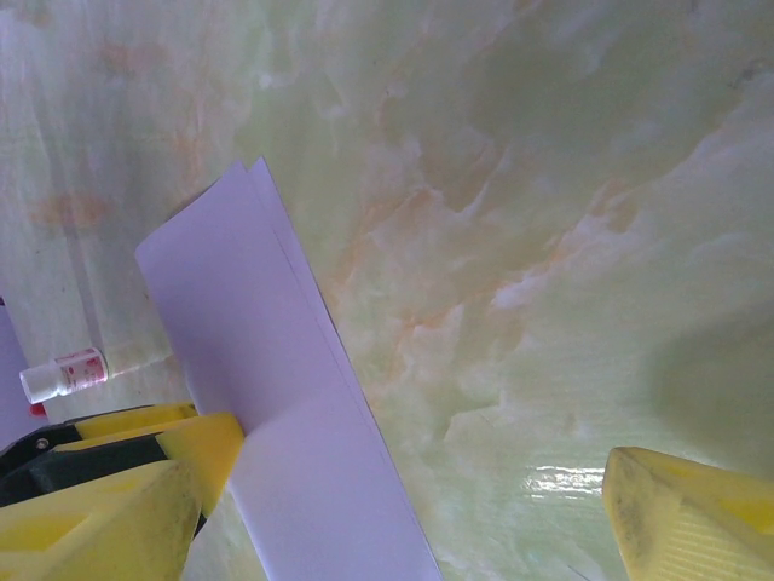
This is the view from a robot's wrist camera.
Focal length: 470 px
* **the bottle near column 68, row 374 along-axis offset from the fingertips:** 22.2 cm
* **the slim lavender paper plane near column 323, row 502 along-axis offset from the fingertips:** 7.6 cm
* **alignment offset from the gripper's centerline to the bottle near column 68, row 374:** left: 24.4 cm, then down: 13.1 cm
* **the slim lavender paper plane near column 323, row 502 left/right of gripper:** left
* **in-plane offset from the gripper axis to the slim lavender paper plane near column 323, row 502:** left: 3.1 cm, then down: 9.5 cm
